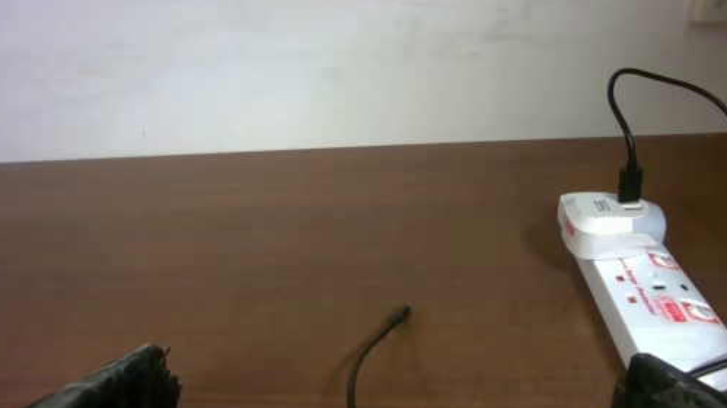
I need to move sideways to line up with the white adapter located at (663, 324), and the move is 6 inches to the right.
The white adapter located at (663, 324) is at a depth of 12 inches.
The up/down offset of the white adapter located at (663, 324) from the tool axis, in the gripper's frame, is 5 inches down.
